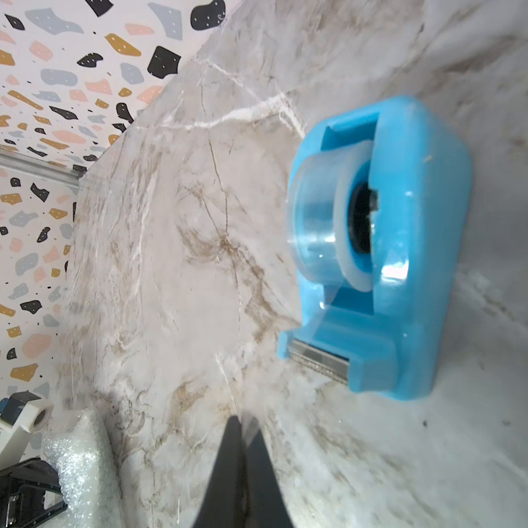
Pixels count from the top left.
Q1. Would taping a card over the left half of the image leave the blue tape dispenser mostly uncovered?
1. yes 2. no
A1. 1

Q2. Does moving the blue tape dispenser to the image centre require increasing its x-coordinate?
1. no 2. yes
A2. 1

